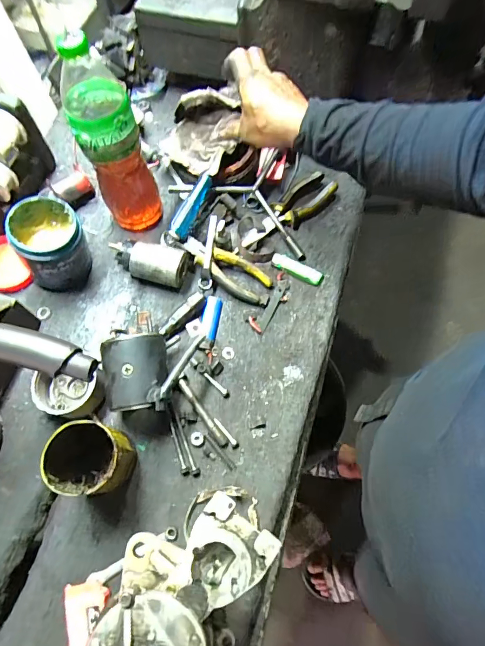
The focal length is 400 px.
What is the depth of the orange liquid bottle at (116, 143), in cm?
53.4
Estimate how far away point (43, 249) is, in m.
0.518
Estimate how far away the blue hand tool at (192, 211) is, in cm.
60.1
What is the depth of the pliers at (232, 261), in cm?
59.6
